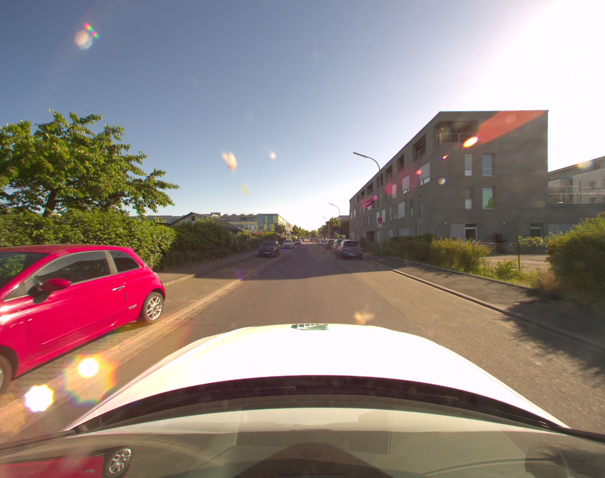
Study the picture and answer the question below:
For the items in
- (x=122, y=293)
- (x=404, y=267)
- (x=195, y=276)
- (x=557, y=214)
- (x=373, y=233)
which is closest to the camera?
(x=122, y=293)

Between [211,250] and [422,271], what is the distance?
498 inches

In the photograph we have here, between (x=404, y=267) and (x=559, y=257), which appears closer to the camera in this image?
(x=559, y=257)

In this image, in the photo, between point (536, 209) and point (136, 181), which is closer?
point (136, 181)

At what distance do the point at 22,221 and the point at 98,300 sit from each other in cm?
441

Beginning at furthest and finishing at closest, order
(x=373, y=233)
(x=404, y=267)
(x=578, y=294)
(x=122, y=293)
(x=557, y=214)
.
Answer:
(x=373, y=233)
(x=557, y=214)
(x=404, y=267)
(x=578, y=294)
(x=122, y=293)

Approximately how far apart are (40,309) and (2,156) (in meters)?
5.99

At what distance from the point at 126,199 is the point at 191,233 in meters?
4.02

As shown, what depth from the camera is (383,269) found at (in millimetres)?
11728

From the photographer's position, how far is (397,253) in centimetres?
1818

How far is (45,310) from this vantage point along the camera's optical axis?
2.49m

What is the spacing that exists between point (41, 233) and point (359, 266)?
1204 centimetres

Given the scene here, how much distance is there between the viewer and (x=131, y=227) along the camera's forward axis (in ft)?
27.3

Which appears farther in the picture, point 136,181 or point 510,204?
point 510,204

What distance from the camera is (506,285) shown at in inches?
276

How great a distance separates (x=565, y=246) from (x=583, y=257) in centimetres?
48

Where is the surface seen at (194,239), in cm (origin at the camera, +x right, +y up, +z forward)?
(-635, -9, 1279)

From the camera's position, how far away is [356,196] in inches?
2771

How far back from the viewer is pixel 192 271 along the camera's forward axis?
9204mm

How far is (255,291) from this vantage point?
670 centimetres

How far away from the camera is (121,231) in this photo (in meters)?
7.83

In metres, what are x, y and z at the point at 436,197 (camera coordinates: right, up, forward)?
(14.69, 4.51, 25.57)

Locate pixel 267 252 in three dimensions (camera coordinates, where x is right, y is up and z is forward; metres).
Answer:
(-3.42, -1.25, 19.64)
